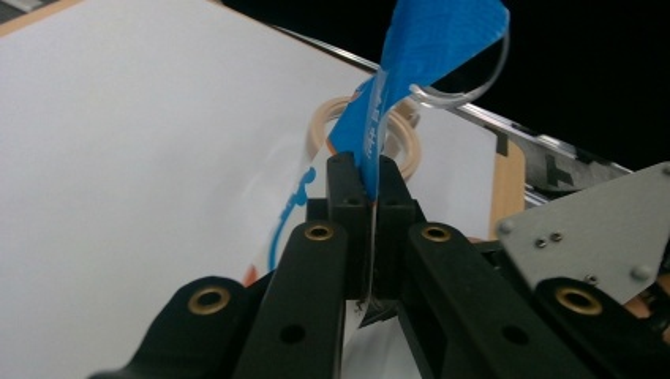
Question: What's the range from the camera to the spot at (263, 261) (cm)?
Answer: Maybe 26.4 centimeters.

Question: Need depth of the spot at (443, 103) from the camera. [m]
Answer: Around 0.238 meters.

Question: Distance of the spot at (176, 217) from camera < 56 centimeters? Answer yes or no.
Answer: yes

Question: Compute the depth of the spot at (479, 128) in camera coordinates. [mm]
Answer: Close to 437 millimeters.

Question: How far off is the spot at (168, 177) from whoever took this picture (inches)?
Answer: Its depth is about 11.2 inches.

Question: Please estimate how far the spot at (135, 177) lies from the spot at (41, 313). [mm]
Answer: Roughly 110 millimeters in a straight line.

